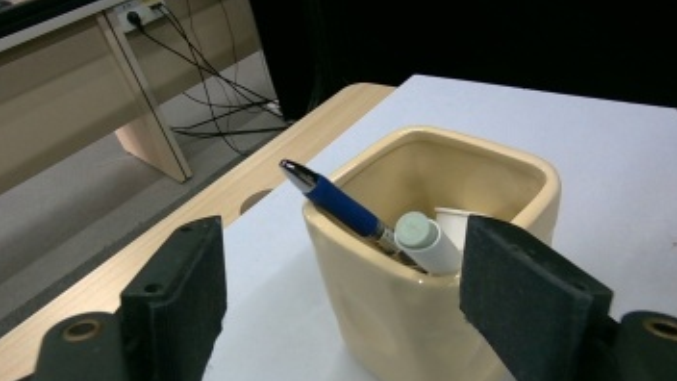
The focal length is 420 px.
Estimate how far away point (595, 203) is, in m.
0.288
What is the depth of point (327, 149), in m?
0.424
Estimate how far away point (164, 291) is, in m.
0.069
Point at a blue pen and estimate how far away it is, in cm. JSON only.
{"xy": [314, 183], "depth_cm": 17.2}
